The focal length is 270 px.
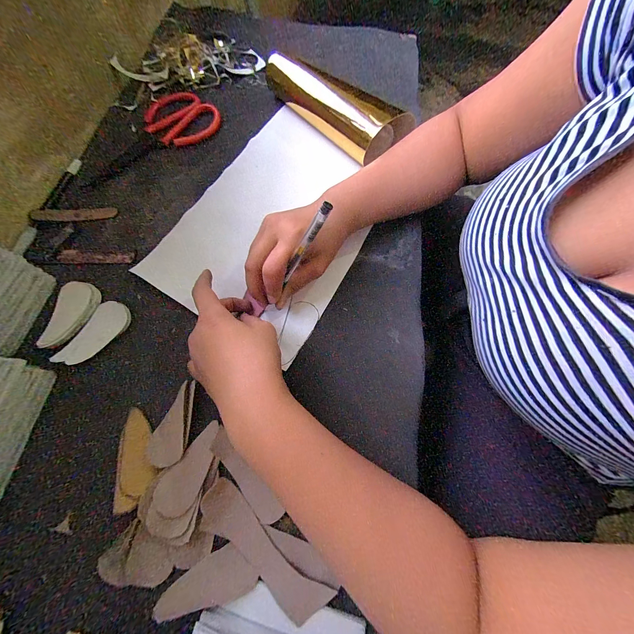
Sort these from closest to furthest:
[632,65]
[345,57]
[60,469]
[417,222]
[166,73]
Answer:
1. [632,65]
2. [60,469]
3. [417,222]
4. [166,73]
5. [345,57]

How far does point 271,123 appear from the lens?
0.40m

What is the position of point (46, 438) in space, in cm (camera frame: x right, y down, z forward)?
(-24.3, 10.9, 24.7)

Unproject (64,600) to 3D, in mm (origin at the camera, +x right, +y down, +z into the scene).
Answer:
(-182, 204, 197)

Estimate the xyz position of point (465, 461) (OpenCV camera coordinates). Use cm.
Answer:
(12.6, 12.3, 23.3)

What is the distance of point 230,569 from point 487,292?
0.31 meters

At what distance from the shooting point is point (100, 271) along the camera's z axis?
302 mm

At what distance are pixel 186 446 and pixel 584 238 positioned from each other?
1.119 ft

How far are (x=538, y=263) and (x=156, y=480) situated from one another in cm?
34.1

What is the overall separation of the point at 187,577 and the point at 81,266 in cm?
31.5

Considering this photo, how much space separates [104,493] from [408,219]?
397mm

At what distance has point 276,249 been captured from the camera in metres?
0.23

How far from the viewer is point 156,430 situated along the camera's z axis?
0.798ft

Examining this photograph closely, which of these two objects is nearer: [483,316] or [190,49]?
[483,316]

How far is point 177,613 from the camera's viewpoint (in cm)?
18.9

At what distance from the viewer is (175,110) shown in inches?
15.35

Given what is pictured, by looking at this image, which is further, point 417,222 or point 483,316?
point 417,222

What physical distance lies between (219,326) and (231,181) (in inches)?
9.43

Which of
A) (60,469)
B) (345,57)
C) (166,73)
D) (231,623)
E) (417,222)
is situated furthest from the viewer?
(345,57)

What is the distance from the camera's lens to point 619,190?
17.2 cm

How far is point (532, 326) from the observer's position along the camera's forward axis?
0.678 ft

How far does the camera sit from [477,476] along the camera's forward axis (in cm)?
22.2

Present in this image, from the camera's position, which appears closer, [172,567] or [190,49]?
[172,567]
